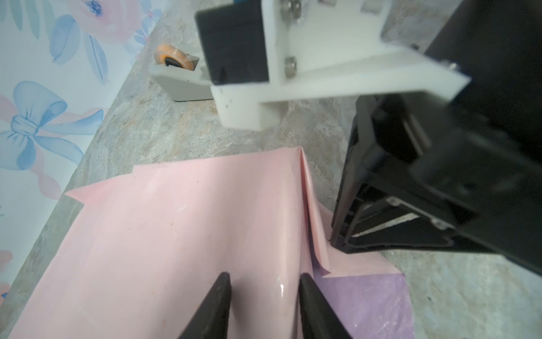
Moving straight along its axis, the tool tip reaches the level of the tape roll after 23 centimeters.
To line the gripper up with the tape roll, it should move 13 centimeters to the left and 11 centimeters up.
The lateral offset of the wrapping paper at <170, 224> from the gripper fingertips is 6 centimeters to the left.
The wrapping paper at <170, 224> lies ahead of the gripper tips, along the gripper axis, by 4 centimeters.
